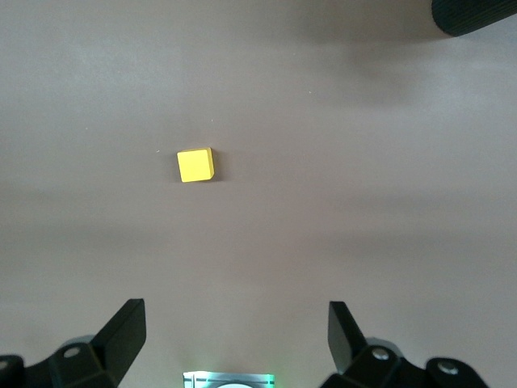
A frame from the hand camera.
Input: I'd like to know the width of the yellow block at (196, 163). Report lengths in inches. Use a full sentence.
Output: The yellow block at (196, 163) is roughly 2.2 inches across.
